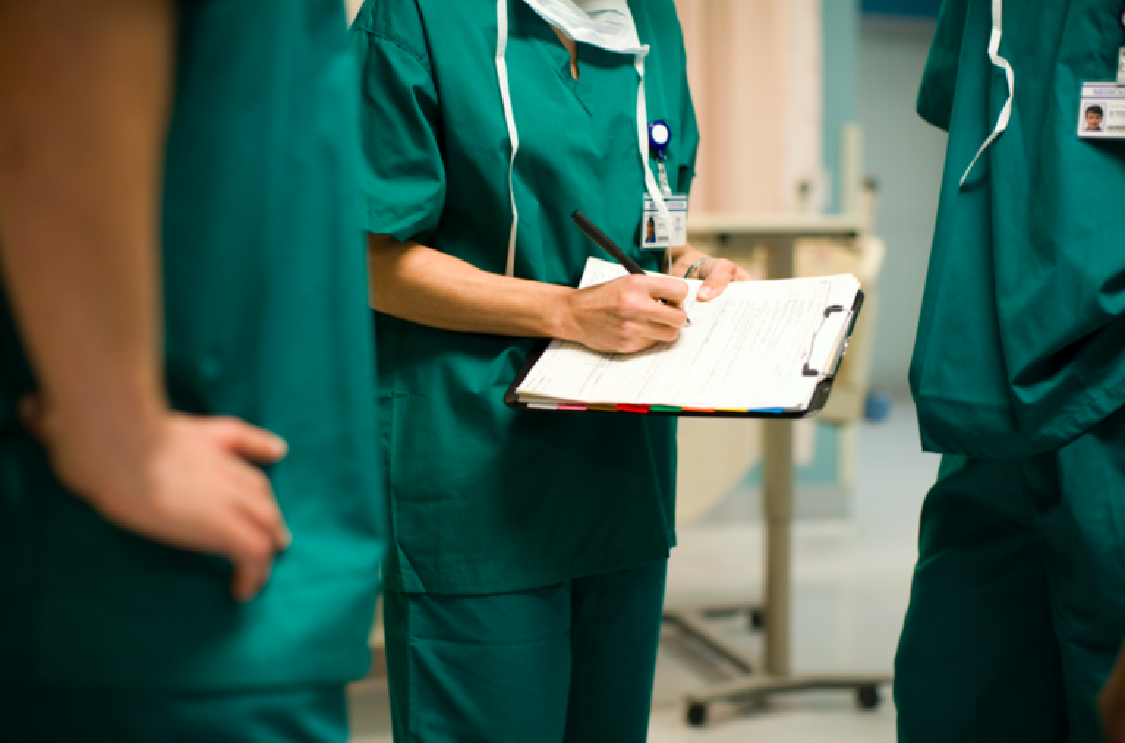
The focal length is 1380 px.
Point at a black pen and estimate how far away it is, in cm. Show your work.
Pixel: (610, 246)
Edges: (572, 214), (690, 321)
Size in pixels = √((690 − 572)² + (321 − 214)²) = 159 px
True size ≈ 15.0 cm
Depth = focal length × true size / size in pixels = 1380 × 15.0 / 159 = 130.2 cm
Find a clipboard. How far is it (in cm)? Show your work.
Pixel: (706, 413)
Edges: (504, 402), (835, 375)
Size in pixels = √((835 − 504)² + (402 − 375)²) = 332 px
True size ≈ 27.9 cm
Depth = focal length × true size / size in pixels = 1380 × 27.9 / 332 = 116.0 cm
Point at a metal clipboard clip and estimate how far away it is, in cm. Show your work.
Pixel: (834, 345)
Edges: (816, 375), (838, 305)
Size in pixels = √((838 − 816)² + (375 − 305)²) = 73 px
True size ≈ 6.3 cm
Depth = focal length × true size / size in pixels = 1380 × 6.3 / 73 = 119.1 cm
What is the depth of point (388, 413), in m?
1.34
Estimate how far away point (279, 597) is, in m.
0.87
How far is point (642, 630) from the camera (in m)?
1.40
